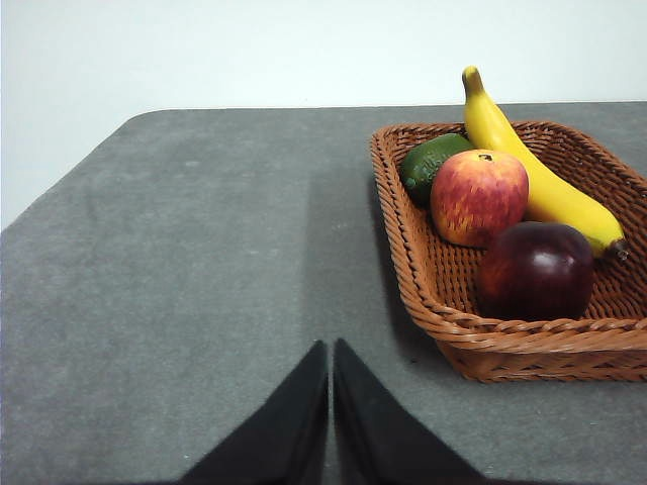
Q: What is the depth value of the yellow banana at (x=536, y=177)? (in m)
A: 0.362 m
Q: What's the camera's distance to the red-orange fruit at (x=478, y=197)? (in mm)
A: 319 mm
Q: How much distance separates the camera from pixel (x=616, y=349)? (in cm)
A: 20.5 cm
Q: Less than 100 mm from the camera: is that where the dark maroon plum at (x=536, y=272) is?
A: nope
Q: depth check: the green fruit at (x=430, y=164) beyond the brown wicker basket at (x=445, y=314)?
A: yep
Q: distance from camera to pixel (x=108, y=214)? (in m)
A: 0.426 m
